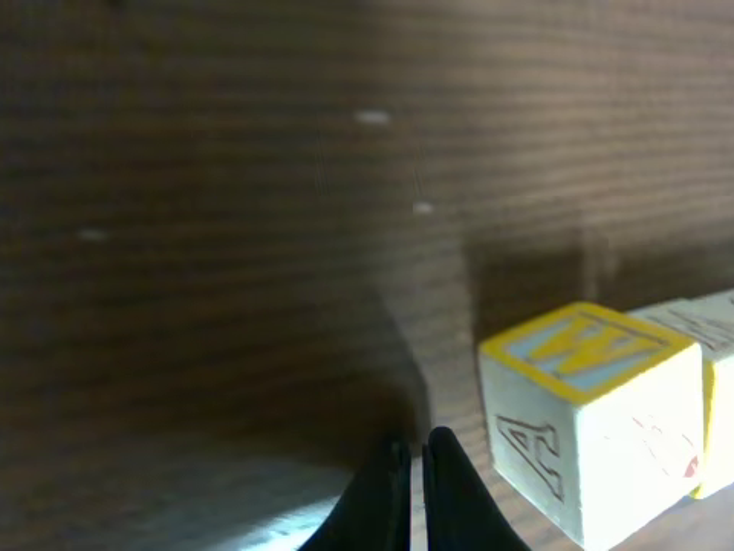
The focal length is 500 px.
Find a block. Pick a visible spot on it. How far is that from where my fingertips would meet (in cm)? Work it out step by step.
Where the fingertips would meet: at (411, 452), depth ≈ 9.5 cm
Block: at (591, 374), depth ≈ 8.6 cm
Forward = object depth - fingertip depth = 8.6 - 9.5 = -0.9 cm
Right of the fingertips ≈ 3.1 cm
Down from the fingertips ≈ -1.7 cm
Straight-line distance = √(forward² + right² + down²) = √((-0.9)² + 3.1² + (-1.7)²) = 3.6 cm
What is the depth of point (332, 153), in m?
0.080
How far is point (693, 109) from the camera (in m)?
0.118
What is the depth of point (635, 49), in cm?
10.6
